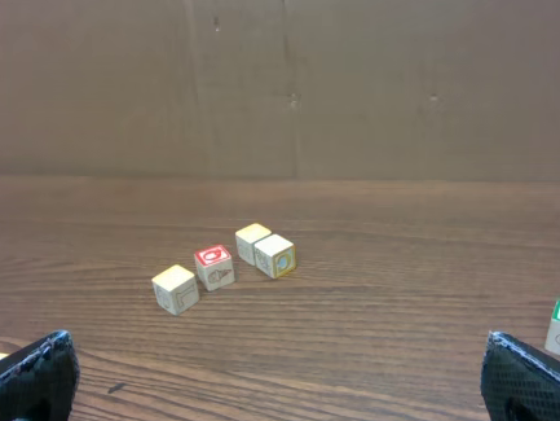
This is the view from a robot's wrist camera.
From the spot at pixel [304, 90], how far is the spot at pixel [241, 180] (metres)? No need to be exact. 0.17 metres
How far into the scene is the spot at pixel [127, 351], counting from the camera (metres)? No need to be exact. 0.35 metres
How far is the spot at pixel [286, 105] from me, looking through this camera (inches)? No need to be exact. 24 inches
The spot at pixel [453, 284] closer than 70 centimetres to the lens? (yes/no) Yes
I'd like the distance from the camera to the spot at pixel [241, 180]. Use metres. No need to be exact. 0.66 metres
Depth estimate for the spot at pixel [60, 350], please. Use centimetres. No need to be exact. 9 centimetres
